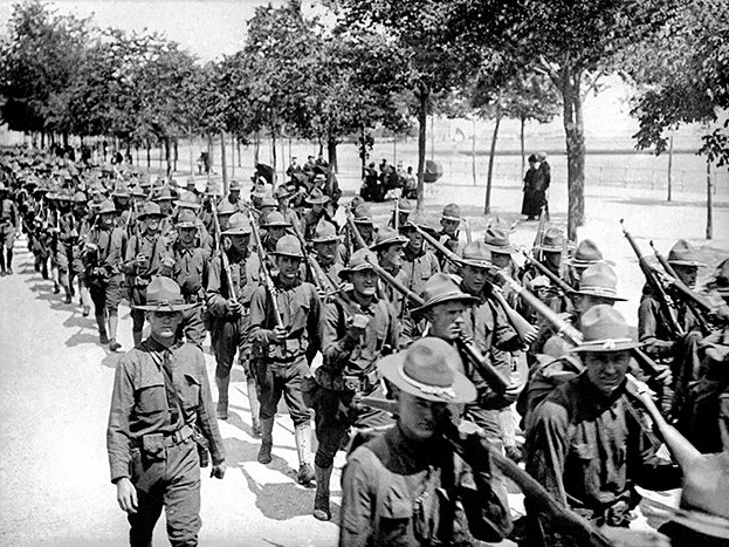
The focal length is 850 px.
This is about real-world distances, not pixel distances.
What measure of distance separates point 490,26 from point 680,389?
854cm

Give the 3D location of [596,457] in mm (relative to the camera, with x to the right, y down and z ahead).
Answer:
(1098, 871, 4007)

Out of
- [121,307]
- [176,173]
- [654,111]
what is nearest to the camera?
[654,111]

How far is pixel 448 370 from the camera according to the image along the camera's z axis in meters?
3.39

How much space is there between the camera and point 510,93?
24.7 metres

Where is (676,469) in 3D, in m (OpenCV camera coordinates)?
(1.50, 0.94, 4.05)

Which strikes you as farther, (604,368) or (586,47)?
(586,47)

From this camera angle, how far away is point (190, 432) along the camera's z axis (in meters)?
5.38

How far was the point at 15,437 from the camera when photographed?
8.72 metres

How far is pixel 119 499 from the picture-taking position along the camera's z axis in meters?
4.93

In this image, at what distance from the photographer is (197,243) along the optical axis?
38.6 ft

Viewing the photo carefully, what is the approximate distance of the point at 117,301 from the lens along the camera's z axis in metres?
12.2

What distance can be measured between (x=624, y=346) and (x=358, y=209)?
811 centimetres

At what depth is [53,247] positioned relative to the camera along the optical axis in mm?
16520

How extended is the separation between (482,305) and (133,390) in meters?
2.82

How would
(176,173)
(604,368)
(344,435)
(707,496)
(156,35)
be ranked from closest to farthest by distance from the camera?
(707,496) < (604,368) < (344,435) < (156,35) < (176,173)

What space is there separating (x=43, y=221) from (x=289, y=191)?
5.33m

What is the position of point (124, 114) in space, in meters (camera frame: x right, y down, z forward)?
(-9.81, -6.51, 34.60)

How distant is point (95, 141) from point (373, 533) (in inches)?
2359

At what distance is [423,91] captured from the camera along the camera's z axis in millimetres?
20405

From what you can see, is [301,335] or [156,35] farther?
[156,35]

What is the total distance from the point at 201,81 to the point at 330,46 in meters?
13.0
